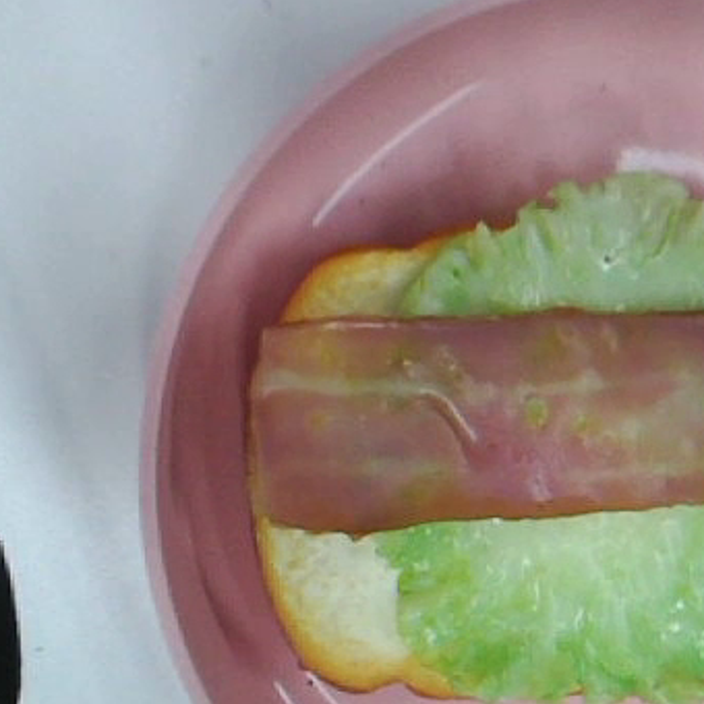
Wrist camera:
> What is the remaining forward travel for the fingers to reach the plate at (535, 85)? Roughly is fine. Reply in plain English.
129 mm or so.
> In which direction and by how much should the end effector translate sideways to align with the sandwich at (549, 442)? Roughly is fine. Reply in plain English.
Roughly 33 mm to the right for the sandwich at (549, 442).
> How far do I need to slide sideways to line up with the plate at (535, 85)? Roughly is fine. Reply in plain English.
32 mm to the right or so.
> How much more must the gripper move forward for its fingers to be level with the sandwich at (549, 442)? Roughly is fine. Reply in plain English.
90 mm in the pointing direction.
